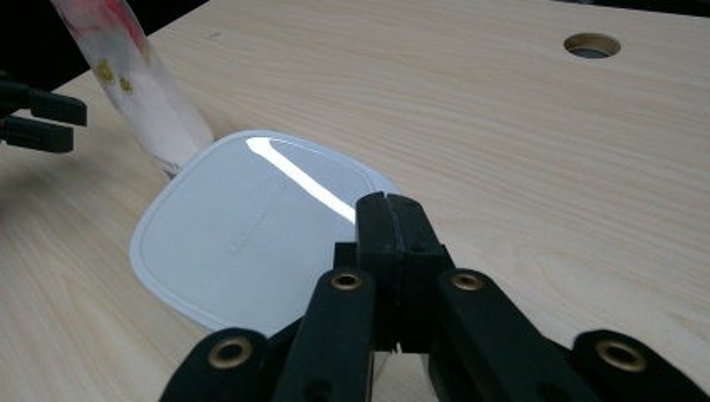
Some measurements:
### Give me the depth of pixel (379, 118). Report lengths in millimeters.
334 millimeters or so.

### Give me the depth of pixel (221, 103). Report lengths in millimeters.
389 millimeters or so.

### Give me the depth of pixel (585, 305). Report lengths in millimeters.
205 millimeters or so.

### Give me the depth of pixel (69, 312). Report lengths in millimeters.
253 millimeters or so.

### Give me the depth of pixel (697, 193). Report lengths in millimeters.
238 millimeters or so.

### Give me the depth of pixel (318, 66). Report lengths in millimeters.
406 millimeters or so.

